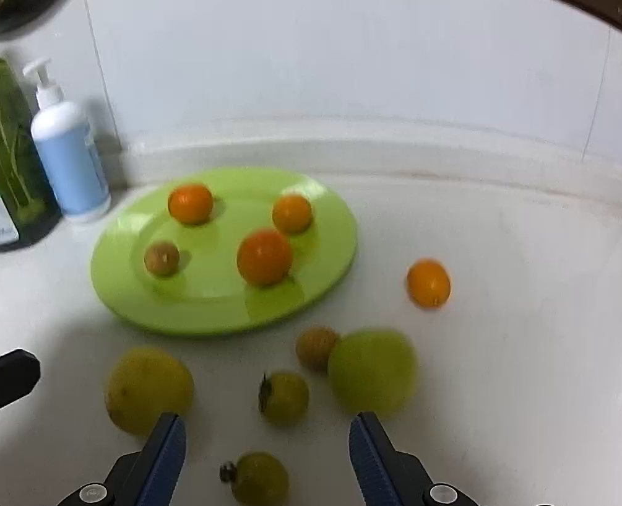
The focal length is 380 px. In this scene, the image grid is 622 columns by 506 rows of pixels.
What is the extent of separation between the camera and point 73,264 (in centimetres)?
30.7

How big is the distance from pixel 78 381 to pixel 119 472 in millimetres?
176

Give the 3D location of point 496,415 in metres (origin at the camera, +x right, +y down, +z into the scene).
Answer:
(0.116, 0.092, 0.197)

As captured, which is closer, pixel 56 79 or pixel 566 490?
pixel 566 490

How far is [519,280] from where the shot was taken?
29.3cm

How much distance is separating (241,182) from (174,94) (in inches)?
5.01

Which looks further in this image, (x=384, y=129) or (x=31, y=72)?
(x=384, y=129)

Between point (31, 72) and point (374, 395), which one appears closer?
point (374, 395)

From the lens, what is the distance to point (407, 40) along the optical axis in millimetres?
341

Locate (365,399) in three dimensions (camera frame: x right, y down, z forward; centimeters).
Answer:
(2.8, 7.1, 17.6)

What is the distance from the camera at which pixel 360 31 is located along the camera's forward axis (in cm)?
33.7

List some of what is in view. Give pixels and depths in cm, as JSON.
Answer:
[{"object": "green plate", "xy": [327, 263], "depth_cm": 27.6}, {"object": "counter", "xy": [541, 387], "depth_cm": 21.1}]

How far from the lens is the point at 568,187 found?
421mm

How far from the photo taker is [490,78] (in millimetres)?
361

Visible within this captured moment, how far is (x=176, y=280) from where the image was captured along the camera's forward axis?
27.9 cm

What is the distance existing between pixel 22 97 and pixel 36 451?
1.120ft

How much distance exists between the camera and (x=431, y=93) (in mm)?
378

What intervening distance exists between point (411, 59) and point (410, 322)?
10.71 inches
